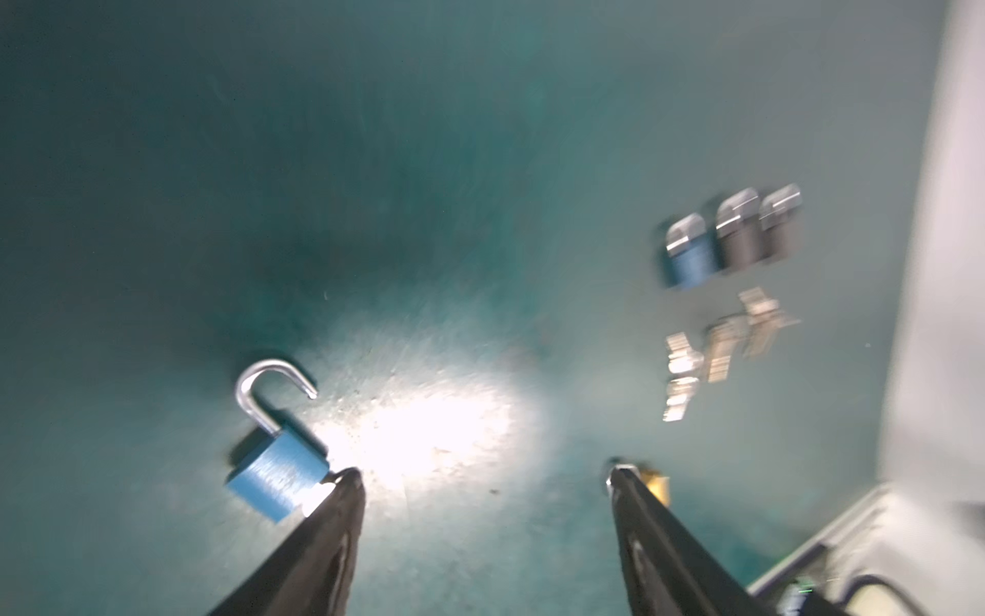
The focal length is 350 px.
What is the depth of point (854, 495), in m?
0.467
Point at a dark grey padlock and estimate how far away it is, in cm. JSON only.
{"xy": [736, 221], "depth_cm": 25.6}
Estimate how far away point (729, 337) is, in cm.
27.8
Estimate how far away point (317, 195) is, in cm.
13.1
